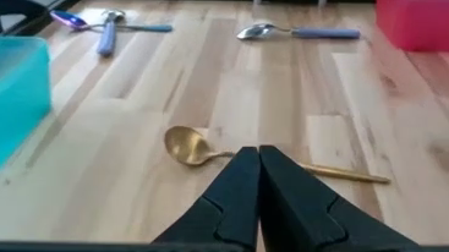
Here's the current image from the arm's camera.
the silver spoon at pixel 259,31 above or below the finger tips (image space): above
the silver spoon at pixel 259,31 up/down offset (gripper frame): down by 1.8 in
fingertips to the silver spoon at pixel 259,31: 17.7 in
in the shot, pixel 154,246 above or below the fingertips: below
